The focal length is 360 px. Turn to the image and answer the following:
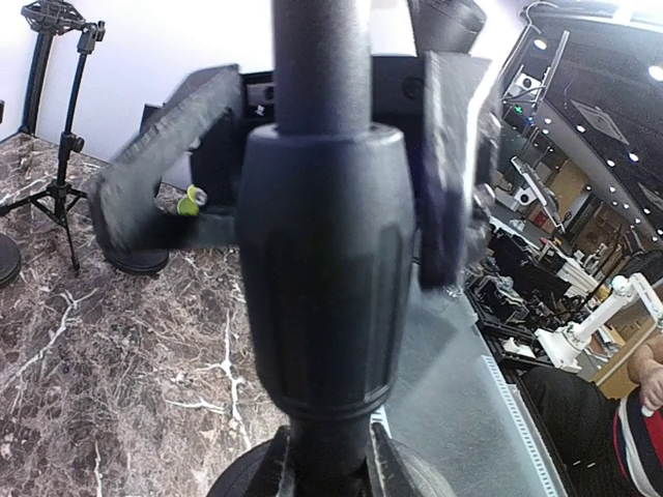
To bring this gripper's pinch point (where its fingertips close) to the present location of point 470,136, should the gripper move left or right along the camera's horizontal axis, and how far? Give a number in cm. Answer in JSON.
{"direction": "right", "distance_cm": 2.6}

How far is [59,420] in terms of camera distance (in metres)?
0.26

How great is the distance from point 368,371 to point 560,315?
4.21 metres

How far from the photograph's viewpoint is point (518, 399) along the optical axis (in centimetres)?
66.4

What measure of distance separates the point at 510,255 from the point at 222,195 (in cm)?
380.2

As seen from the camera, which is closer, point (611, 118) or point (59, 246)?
point (59, 246)

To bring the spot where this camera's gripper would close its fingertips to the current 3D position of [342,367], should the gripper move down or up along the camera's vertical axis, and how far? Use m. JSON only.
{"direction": "up", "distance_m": 0.034}

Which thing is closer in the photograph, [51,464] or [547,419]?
[51,464]

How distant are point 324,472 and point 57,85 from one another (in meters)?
0.94

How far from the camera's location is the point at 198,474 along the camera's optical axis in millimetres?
298

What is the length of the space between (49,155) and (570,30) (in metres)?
1.10

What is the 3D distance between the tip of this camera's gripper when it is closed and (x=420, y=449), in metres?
0.45

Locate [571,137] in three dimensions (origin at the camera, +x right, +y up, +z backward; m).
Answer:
(3.823, 1.741, -4.367)

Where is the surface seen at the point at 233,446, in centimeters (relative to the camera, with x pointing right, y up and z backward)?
(-9.9, -21.7, -34.4)

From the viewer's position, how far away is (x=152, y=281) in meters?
0.48

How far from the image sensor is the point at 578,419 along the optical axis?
65.2 centimetres

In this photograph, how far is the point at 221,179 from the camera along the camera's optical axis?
4.82 inches

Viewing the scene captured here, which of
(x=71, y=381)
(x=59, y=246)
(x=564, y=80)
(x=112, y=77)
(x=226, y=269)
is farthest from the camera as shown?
(x=564, y=80)

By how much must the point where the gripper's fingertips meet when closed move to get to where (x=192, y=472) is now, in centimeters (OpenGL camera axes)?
(-13.5, -17.2, -20.4)

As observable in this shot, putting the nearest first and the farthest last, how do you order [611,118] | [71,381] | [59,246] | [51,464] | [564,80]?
[51,464], [71,381], [59,246], [611,118], [564,80]

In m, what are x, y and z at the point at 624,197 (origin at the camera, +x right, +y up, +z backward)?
(4.380, 0.771, -3.843)

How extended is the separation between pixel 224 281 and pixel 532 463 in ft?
2.17

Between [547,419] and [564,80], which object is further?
[564,80]

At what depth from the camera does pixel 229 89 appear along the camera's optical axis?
107mm

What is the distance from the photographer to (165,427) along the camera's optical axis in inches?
12.74

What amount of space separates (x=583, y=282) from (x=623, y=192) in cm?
170.3

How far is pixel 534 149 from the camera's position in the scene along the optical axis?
182.10 inches
